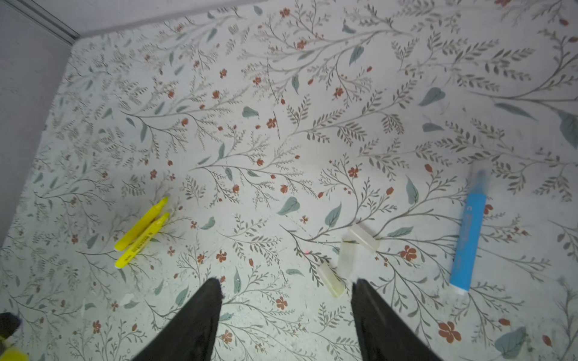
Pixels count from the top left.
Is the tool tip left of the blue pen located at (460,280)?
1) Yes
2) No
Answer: 1
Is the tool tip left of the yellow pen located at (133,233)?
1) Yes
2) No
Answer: 2
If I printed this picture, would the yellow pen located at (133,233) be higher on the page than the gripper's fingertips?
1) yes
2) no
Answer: 1
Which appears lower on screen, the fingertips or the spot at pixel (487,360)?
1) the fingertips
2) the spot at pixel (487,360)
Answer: 2
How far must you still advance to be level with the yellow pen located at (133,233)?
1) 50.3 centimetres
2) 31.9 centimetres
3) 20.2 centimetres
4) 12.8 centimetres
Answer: 3
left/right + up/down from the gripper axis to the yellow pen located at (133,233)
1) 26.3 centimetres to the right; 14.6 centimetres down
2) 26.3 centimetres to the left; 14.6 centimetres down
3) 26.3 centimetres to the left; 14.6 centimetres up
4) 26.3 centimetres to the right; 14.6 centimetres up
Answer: 2
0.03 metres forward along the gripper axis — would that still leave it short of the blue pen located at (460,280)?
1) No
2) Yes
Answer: 2
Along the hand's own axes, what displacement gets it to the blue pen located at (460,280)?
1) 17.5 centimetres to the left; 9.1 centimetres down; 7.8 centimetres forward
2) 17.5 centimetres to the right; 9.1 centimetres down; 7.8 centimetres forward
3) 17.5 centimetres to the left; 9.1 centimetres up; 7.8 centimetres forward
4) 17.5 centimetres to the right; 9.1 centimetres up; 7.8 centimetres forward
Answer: 2
